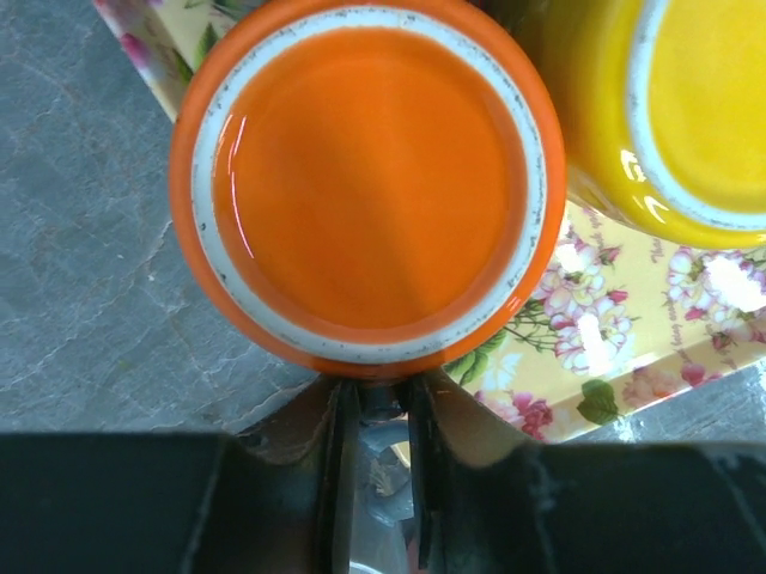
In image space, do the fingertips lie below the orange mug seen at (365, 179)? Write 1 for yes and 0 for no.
1

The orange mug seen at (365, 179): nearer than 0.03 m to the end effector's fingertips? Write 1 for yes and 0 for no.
0

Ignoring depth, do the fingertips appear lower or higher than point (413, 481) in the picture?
higher

